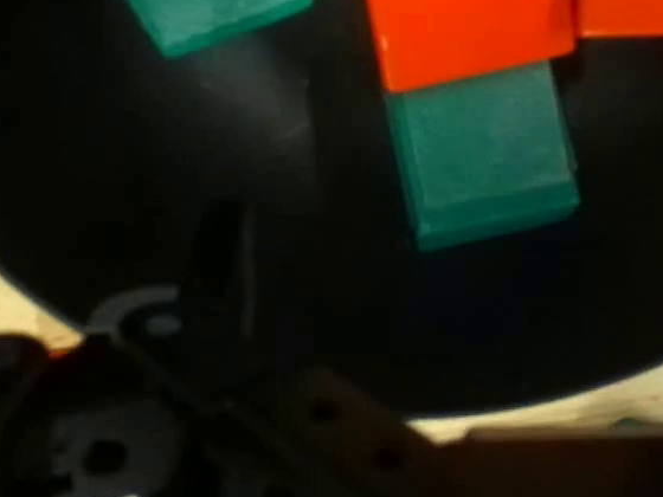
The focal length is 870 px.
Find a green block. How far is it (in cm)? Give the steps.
Pixel: (480, 129)
Opposite edges: (401, 174), (568, 138)
Size in pixels = √((568 - 401)² + (174 - 138)²) = 171 px
True size ≈ 3.2 cm
Distance = focal length · true size / size in pixels = 870 · 3.2 / 171 = 16.3 cm
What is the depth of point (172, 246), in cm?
16.3
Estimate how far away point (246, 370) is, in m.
0.10
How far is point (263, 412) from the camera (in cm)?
8.9
